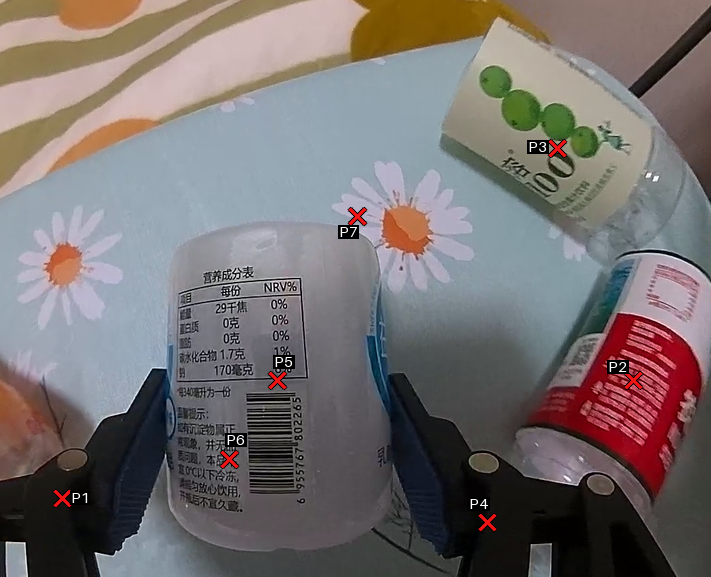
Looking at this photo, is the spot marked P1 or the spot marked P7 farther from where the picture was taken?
the spot marked P7
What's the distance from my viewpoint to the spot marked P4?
2.5 inches
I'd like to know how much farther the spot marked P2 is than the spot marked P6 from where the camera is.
1.4 inches
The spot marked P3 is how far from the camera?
5.8 inches
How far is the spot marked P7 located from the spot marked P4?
5.3 inches
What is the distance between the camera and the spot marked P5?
3.3 inches
